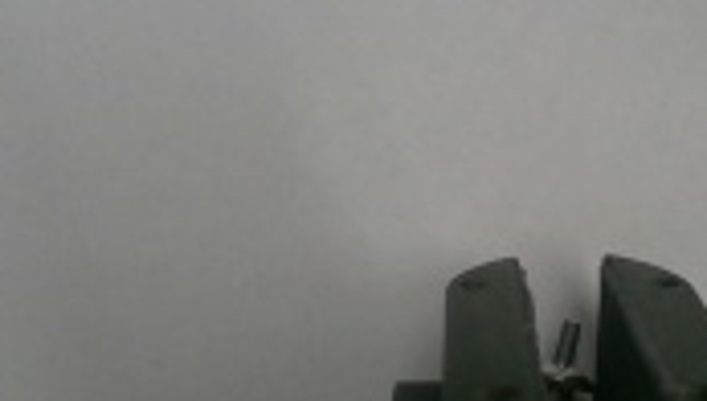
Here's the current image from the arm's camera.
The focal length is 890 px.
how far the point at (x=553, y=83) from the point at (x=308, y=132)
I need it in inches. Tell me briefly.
Looks like 1.4 inches.

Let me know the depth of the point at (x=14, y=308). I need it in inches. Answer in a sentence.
It's about 4.9 inches away.

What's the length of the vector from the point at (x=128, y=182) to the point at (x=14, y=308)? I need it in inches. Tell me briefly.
Around 0.9 inches, point to point.

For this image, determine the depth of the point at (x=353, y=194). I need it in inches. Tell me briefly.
4.8 inches.

